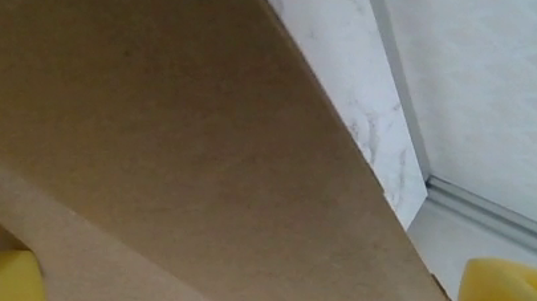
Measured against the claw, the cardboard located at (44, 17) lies left.
